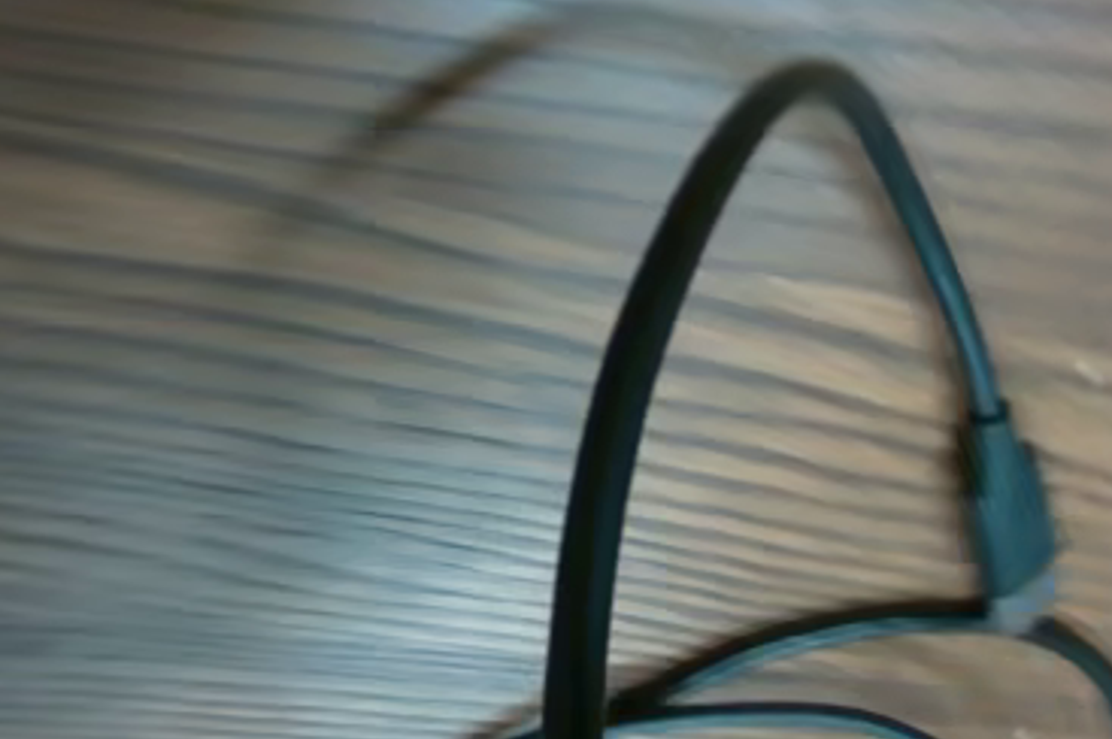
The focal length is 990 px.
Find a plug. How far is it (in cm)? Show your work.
Pixel: (1004, 492)
Opposite edges: (968, 532), (1050, 510)
Apparent size = √((1050 − 968)² + (532 − 510)²) = 85 px
Physical size ≈ 1.4 cm
Distance from the camera = focal length × physical size ÷ apparent size = 990 × 1.4 ÷ 85 = 16.3 cm
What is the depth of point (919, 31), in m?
0.123
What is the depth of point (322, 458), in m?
0.141
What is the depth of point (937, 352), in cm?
15.0
